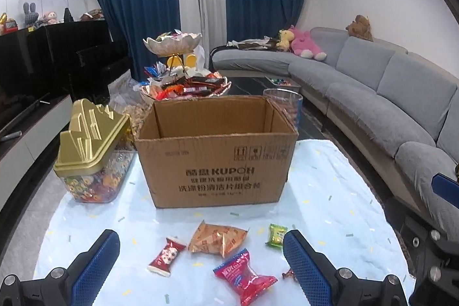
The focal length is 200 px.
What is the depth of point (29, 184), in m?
0.957
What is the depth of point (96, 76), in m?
1.580
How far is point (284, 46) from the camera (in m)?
1.878
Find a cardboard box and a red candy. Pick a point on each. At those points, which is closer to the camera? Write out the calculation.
Cardboard box: at (224, 151), depth ≈ 26.9 cm
Red candy: at (249, 285), depth ≈ 21.8 cm
Compare the depths: 21.8 < 26.9
Answer: red candy
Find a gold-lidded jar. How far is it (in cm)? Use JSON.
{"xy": [96, 154], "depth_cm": 32.7}
